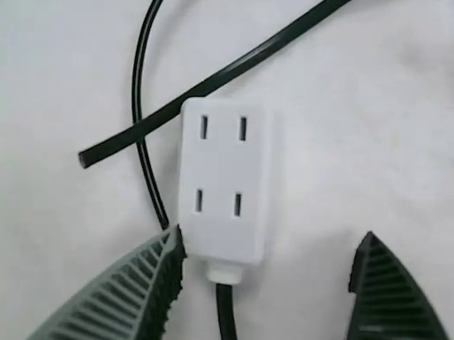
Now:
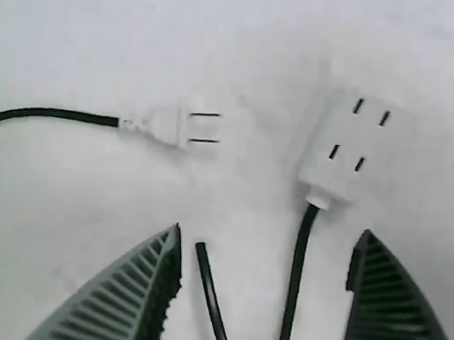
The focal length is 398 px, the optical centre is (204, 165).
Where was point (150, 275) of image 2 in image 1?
on the gripper
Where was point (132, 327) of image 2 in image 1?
on the gripper
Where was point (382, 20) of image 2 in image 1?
hidden
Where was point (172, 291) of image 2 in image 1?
on the gripper
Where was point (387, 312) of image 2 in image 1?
on the gripper
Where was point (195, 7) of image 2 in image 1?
hidden
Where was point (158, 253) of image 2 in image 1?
on the gripper
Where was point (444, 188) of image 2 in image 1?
out of view
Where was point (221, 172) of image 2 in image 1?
out of view
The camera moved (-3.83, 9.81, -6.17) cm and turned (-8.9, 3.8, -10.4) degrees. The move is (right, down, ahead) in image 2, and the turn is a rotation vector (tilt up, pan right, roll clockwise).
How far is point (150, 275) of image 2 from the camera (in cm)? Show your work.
Match in image 1: it moves with the camera, so can't triangulate
Estimated depth: about 10.3 cm
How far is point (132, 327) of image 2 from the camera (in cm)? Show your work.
Match in image 1: it moves with the camera, so can't triangulate
Estimated depth: about 8.7 cm
